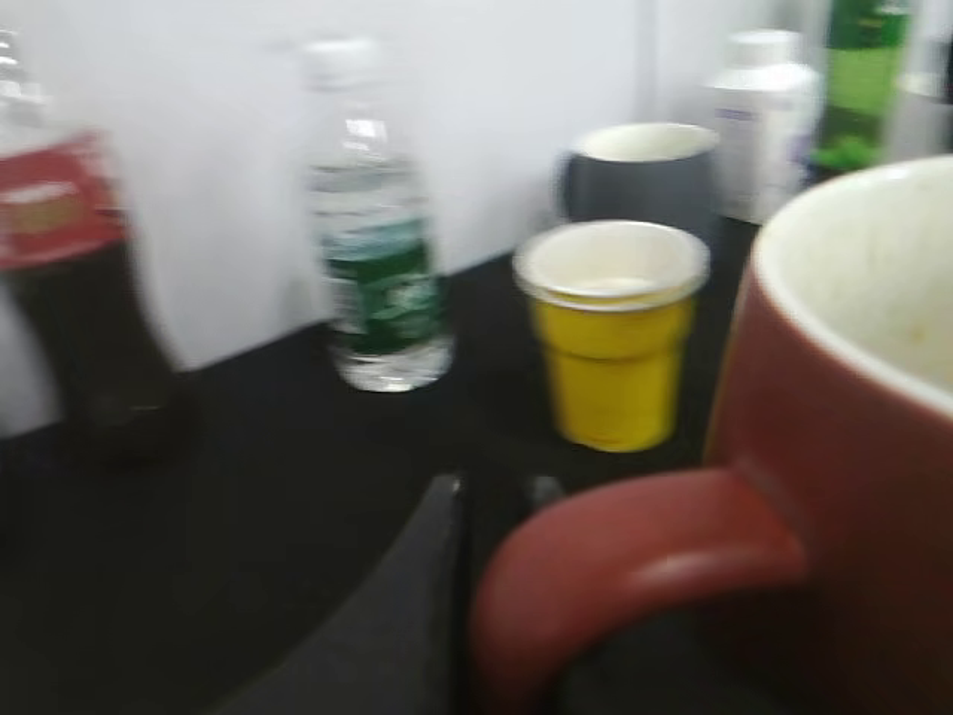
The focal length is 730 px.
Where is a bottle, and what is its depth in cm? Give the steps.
Position in the image: (365, 186)
Edge pixels: (336, 38), (400, 391)
Size in pixels = sqrt((400 - 336)^2 + (391 - 38)^2) = 359 px
Actual size ≈ 17.2 cm
Depth = focal length * actual size / size in pixels = 730 * 17.2 / 359 = 35.0 cm
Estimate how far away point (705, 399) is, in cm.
34.3
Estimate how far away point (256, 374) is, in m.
0.419
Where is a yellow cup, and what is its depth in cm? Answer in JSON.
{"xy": [603, 313], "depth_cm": 28.3}
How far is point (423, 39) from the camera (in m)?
0.447
